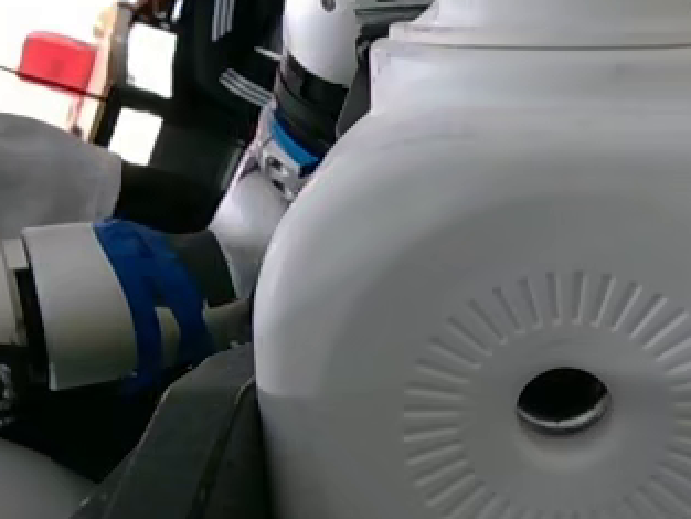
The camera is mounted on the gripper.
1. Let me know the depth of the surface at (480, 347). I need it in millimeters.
75 mm
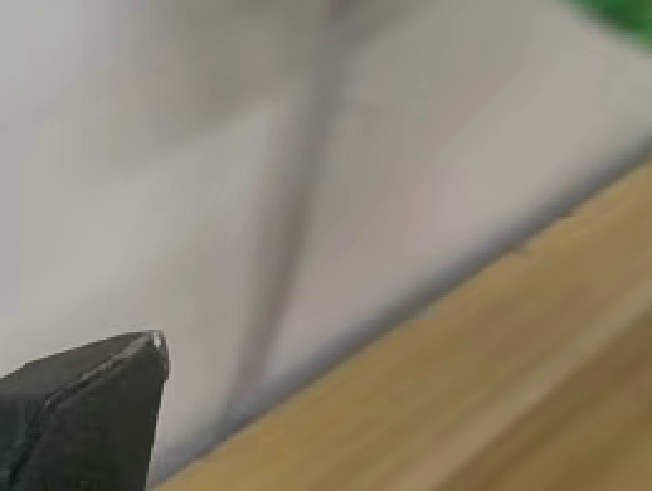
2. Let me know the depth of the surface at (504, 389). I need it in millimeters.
331 mm
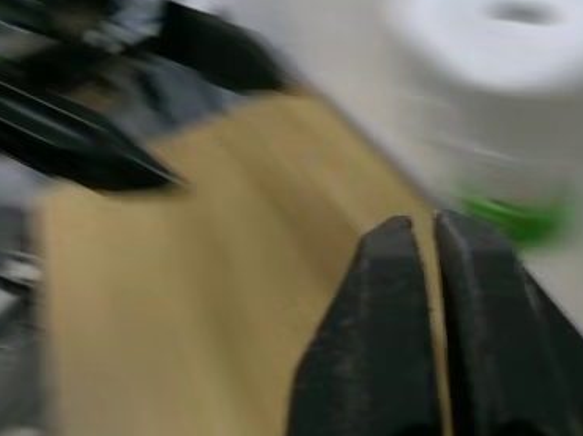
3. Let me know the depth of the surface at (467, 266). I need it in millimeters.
75 mm
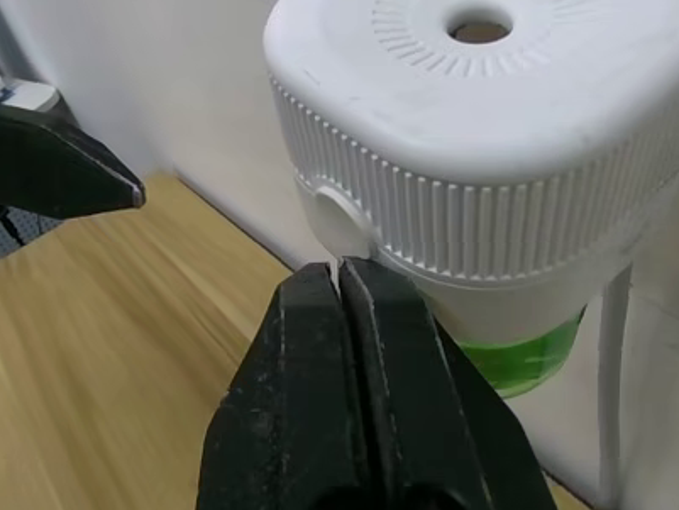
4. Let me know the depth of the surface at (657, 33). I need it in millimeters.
81 mm
